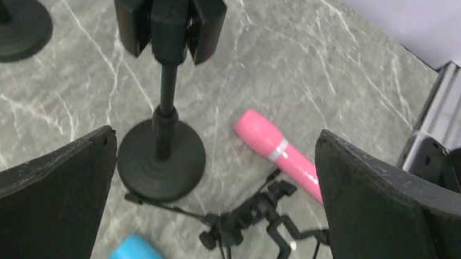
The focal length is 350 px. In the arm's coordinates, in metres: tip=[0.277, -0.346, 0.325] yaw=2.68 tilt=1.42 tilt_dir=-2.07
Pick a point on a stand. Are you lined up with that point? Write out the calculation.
Stand: pixel (6, 21)
Spot straight below the gripper: (160, 236)
Offset right in the image ≈ -0.234 m
Offset up in the image ≈ 0.248 m
Image right, in the arm's axes = (cos(yaw), sin(yaw)) = (cos(2.68), sin(2.68)) = (-0.895, 0.445)
Image up, in the arm's axes = (-sin(yaw), cos(yaw)) = (-0.445, -0.895)
Move = offset right × image right + offset up × image up = -0.234 × (-0.895, 0.445) + 0.248 × (-0.445, -0.895) = (0.099, -0.326) m
Target = tip + move = (0.277, -0.346) + (0.099, -0.326) = (0.376, -0.672) m
Length of the move = √(0.099² + (-0.326)²) = 0.341 m
Lined up (within 0.02 m)? 0.341 ≥ 0.02, so no
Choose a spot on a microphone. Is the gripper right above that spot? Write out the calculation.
Microphone: pixel (257, 131)
Spot straight below the gripper: (160, 236)
Offset right in the image ≈ 0.106 m
Offset up in the image ≈ 0.125 m
Image right, in the arm's axes = (cos(yaw), sin(yaw)) = (cos(2.68), sin(2.68)) = (-0.895, 0.445)
Image up, in the arm's axes = (-sin(yaw), cos(yaw)) = (-0.445, -0.895)
Move = offset right × image right + offset up × image up = 0.106 × (-0.895, 0.445) + 0.125 × (-0.445, -0.895) = (-0.150, -0.065) m
Target = tip + move = (0.277, -0.346) + (-0.150, -0.065) = (0.127, -0.411) m
Length of the move = √((-0.150)² + (-0.065)²) = 0.163 m
Lined up (within 0.02 m)? 0.163 ≥ 0.02, so no
